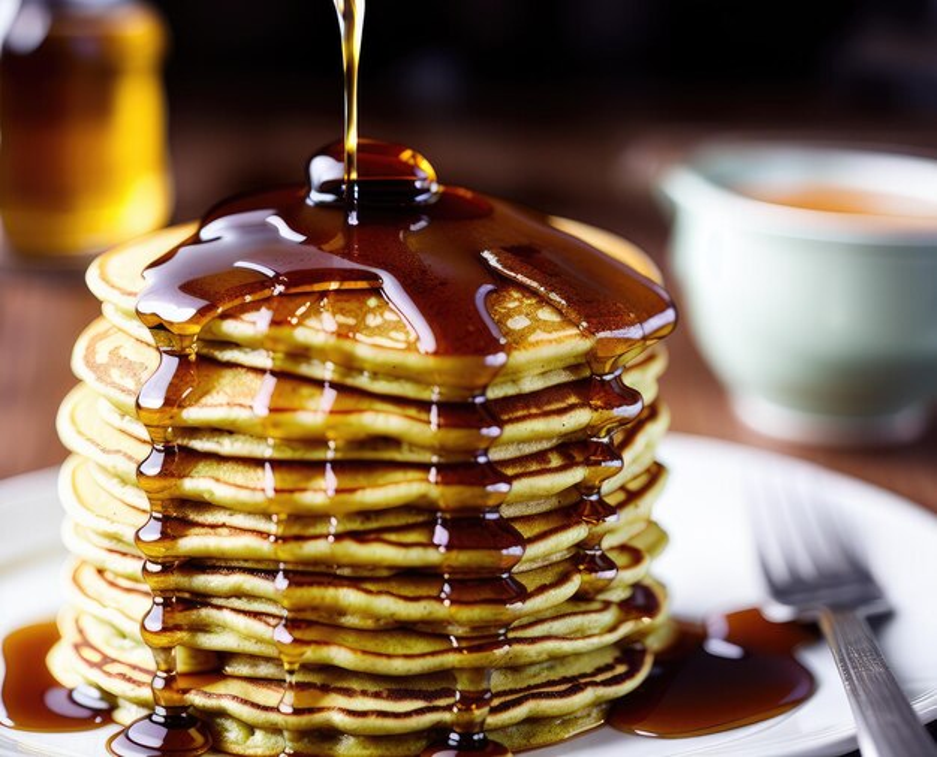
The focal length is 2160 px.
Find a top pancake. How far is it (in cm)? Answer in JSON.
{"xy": [370, 326], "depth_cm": 42.0}
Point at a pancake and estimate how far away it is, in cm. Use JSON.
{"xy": [346, 406], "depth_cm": 41.5}
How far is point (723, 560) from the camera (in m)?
0.549
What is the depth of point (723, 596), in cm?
52.9
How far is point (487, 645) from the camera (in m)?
0.428
